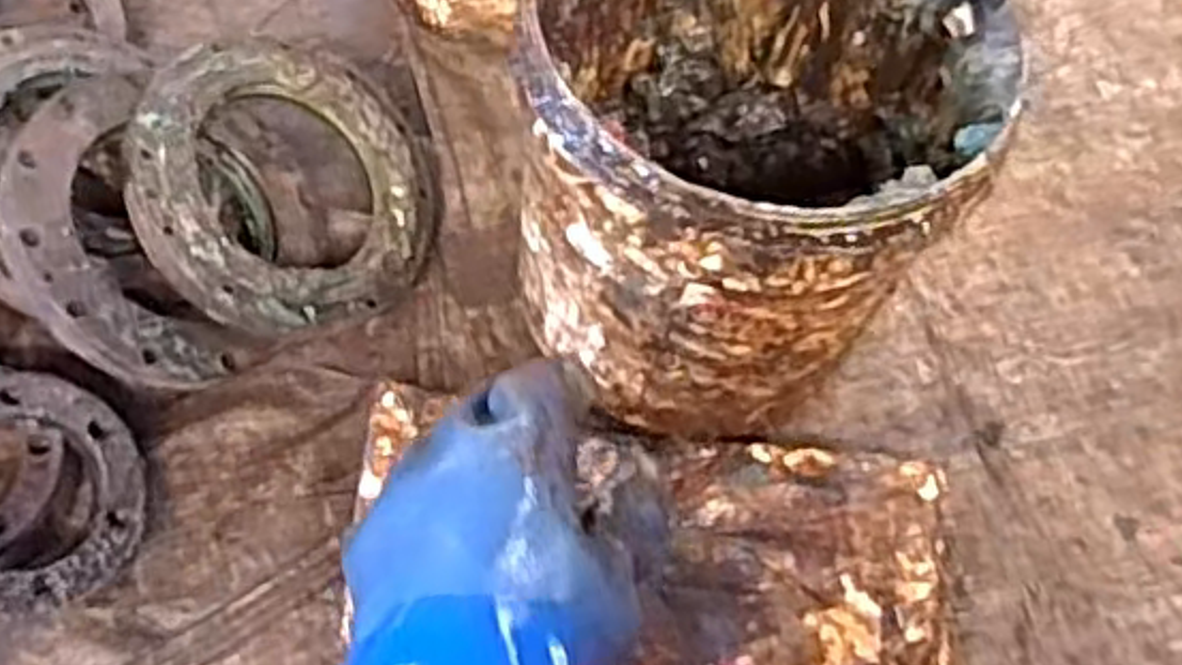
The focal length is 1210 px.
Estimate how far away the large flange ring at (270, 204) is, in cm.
96.8
